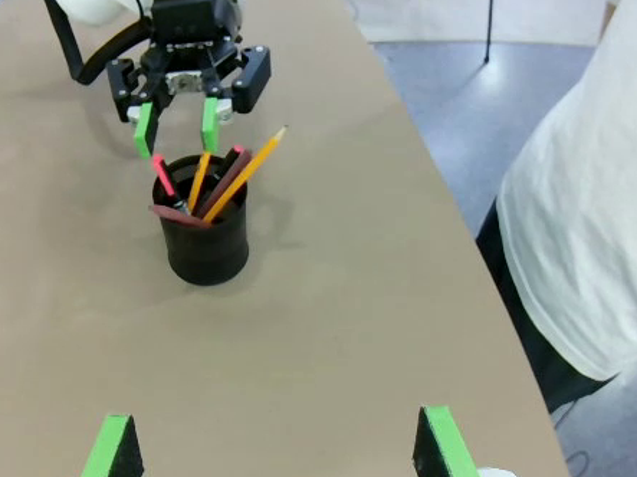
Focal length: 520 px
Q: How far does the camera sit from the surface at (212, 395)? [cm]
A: The surface at (212, 395) sits about 43.9 cm away.
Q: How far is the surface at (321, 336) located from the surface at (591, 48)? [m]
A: About 2.994 m.
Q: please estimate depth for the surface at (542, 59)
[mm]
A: I'd say 2489 mm.
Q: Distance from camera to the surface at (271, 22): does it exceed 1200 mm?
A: no
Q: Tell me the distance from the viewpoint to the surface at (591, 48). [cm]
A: Approximately 267.4 cm.
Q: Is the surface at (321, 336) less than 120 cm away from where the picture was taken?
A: yes
